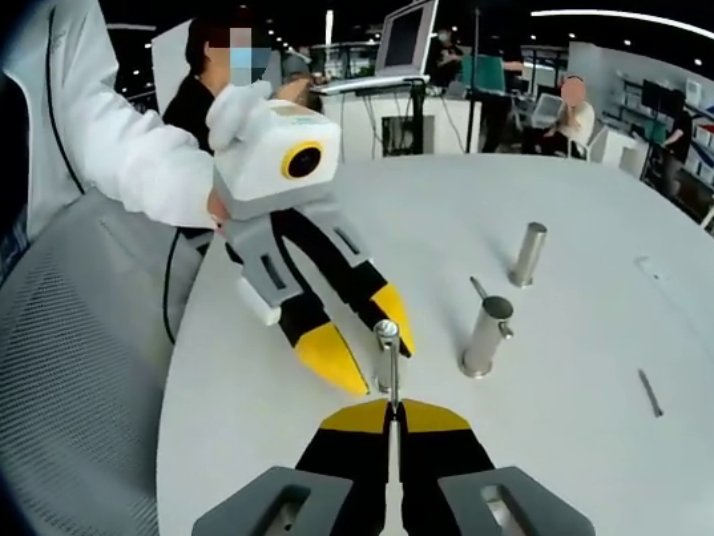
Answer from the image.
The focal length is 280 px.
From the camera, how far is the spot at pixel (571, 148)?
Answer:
I'd say 74.1 in.
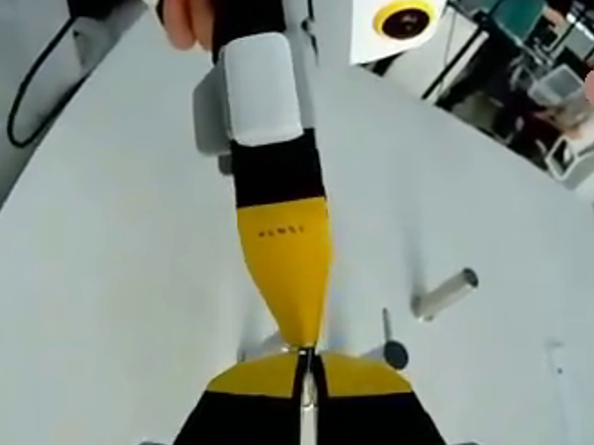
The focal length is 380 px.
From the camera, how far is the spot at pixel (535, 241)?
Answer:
I'd say 20.7 in.
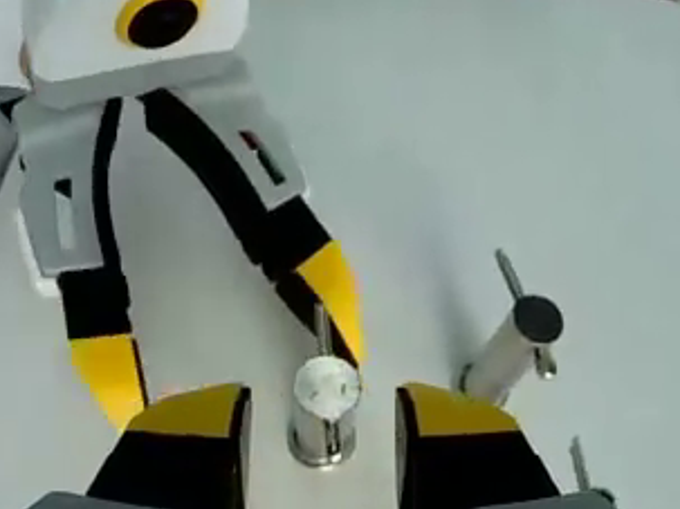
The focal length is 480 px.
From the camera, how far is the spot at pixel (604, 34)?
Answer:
I'd say 17.2 in.
